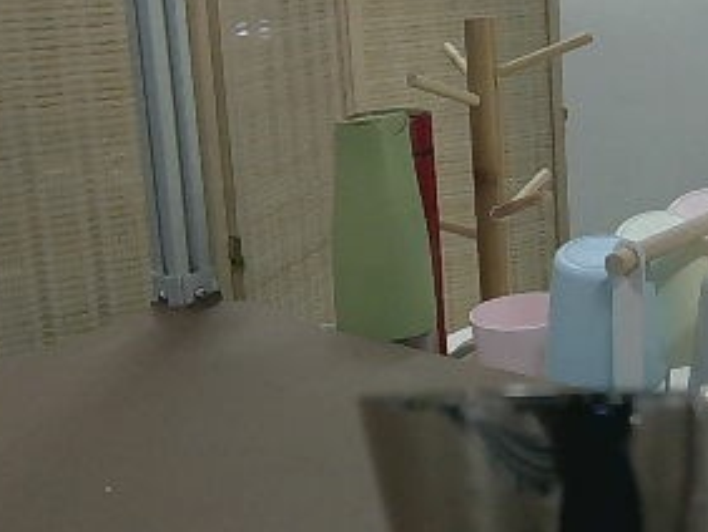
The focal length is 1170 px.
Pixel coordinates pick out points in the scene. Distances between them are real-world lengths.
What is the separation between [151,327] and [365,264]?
0.149 m

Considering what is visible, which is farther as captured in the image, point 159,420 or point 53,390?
point 53,390

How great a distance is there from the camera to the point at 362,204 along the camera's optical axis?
781mm

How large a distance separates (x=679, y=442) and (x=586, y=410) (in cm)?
1.4

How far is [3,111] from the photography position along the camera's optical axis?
1331mm

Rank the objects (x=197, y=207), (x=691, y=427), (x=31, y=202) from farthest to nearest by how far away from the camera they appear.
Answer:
(x=31, y=202) → (x=197, y=207) → (x=691, y=427)

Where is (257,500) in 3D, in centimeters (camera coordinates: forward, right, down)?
(54.4, -4.3, 10.5)

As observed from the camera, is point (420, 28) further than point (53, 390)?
Yes

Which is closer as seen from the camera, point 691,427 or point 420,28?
point 691,427

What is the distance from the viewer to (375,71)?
1.761m

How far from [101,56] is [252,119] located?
8.56 inches

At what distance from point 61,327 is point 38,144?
218 mm

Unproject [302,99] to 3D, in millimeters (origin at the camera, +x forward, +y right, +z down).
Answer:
(1618, -71, -231)

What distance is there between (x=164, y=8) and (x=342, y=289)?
0.736ft

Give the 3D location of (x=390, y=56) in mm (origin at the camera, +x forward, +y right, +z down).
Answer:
(1772, 55, -320)

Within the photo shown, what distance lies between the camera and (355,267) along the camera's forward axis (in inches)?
31.21

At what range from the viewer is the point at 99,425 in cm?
64.9

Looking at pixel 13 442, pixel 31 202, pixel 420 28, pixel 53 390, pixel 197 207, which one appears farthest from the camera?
pixel 420 28

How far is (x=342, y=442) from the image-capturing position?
1.952 ft

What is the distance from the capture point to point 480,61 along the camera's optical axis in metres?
0.879

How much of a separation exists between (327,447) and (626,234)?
0.248 m

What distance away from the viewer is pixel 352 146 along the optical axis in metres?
0.776

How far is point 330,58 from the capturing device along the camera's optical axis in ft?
5.488
